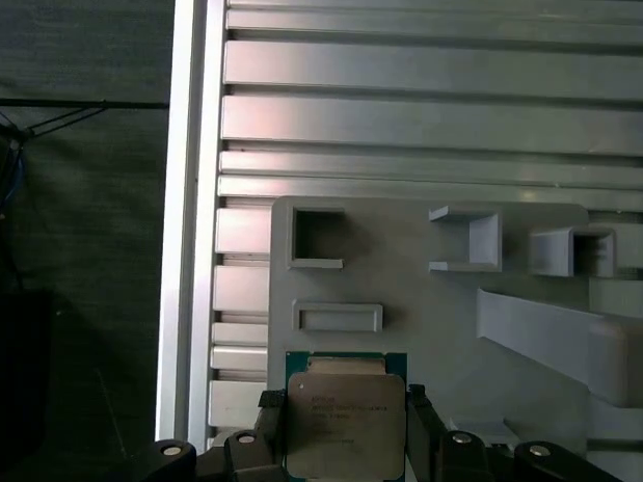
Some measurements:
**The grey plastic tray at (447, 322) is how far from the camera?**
The depth is 27.8 cm.

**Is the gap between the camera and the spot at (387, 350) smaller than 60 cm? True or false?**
True.

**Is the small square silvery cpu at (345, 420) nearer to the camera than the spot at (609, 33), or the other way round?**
It looks like the small square silvery cpu at (345, 420) is nearer.

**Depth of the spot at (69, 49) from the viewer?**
Roughly 118.1 cm from the viewpoint.

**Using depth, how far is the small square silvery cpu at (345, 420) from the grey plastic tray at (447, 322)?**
Roughly 15.3 cm in a straight line.

